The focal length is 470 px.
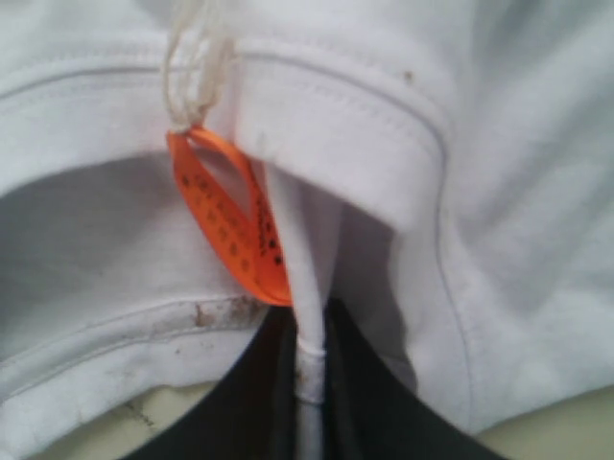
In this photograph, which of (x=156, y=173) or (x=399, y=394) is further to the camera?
(x=156, y=173)

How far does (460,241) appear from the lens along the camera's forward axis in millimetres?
123

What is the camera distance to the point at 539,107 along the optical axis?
0.367ft

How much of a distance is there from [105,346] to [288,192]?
0.073 meters

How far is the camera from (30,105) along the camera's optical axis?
104 mm

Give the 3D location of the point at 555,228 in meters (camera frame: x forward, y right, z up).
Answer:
(0.120, 0.063, -0.005)

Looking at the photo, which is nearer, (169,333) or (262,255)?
(262,255)

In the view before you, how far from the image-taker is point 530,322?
0.129 m

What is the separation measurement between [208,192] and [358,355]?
0.049 m

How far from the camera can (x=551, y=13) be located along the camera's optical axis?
4.18 inches

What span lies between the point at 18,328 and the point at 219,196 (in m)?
0.066

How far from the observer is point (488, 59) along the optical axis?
110 millimetres

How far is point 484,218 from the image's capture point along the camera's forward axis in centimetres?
12.1

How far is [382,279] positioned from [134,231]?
0.064m

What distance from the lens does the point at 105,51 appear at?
4.12 inches

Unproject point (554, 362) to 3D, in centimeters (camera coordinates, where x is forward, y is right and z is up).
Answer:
(12.8, 6.7, -4.1)

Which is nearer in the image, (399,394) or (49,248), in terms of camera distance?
(399,394)

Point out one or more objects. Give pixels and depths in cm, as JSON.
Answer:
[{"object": "white T-shirt", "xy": [523, 192], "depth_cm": 11.8}]
